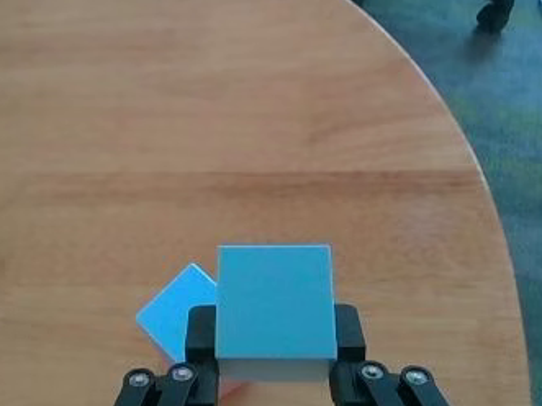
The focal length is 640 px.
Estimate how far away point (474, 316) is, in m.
0.281
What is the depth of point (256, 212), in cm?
32.0
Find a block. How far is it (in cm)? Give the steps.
Pixel: (275, 310)
Edges: (276, 246), (276, 380)
Size in pixels = 380 - 246 = 134 px
True size: about 3.5 cm
Distance = focal length * true size / size in pixels = 640 * 3.5 / 134 = 16.7 cm
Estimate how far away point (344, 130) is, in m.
0.342
